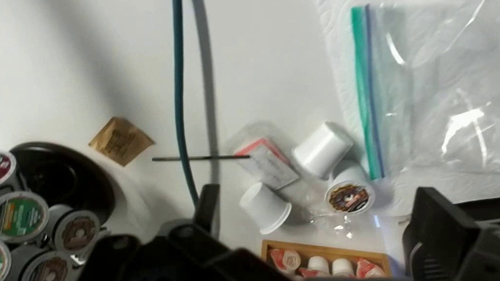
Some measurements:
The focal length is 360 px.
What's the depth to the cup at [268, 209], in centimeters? Maybe 41.2 cm.
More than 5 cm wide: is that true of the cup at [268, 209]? no
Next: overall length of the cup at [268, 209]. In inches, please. Approximately 2.2 in.
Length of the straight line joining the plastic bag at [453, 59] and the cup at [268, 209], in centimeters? Estimated: 23.6 cm.
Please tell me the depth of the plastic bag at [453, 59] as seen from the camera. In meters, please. Its depth is about 0.322 m.
